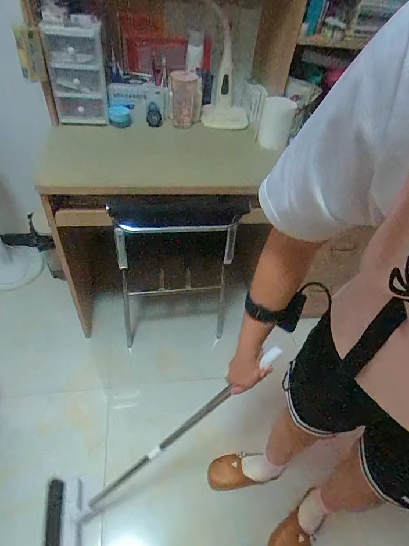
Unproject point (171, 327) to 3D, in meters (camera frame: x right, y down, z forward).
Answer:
(-0.149, 0.246, 1.464)

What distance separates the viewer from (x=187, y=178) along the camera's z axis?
119.3cm

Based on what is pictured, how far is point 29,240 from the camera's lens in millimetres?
1629

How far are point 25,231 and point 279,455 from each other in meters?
1.365

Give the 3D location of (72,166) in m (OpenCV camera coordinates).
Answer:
(-0.438, -0.353, 1.072)

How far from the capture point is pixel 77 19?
869mm

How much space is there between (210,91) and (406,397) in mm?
1136

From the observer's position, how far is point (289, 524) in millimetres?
957

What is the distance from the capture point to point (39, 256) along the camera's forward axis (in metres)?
1.645

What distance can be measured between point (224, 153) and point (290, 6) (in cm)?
44.1

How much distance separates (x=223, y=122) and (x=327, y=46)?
14.70 inches

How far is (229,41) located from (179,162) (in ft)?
1.387

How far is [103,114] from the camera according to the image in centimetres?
102.4

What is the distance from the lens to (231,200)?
884mm

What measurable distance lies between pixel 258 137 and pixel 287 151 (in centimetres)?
82.7

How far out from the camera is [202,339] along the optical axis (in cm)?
145.7

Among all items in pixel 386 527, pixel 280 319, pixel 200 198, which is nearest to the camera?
pixel 280 319

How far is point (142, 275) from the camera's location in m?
1.102

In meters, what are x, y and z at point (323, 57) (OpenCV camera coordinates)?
(0.366, -0.661, 0.997)

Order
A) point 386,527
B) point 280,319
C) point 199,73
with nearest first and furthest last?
point 280,319
point 199,73
point 386,527

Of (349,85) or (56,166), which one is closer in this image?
(349,85)

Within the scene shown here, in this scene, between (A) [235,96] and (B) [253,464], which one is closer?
(B) [253,464]
